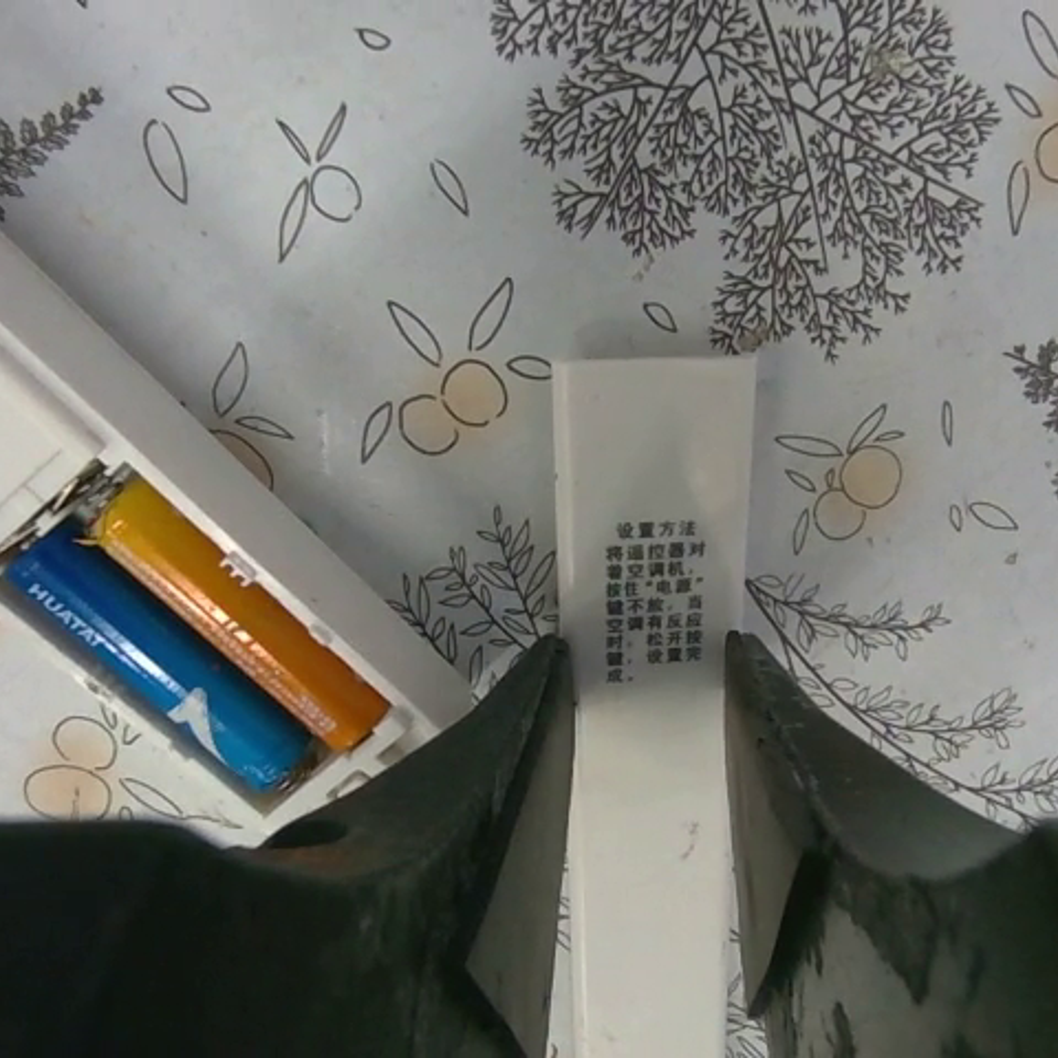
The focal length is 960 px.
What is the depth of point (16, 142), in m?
0.118
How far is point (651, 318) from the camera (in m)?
0.135
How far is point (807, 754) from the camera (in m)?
0.094
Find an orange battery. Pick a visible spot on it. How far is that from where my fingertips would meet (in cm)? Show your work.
Where the fingertips would meet: pixel (647, 657), depth ≈ 14.9 cm
Orange battery: pixel (146, 534), depth ≈ 11.4 cm
Ahead = object depth - fingertip depth = 11.4 - 14.9 = -3.5 cm
Right of the fingertips ≈ -6.0 cm
Down from the fingertips ≈ -1.9 cm
Distance = √(ahead² + right² + down²) = √((-3.5)² + (-6.0)² + (-1.9)²) = 7.2 cm
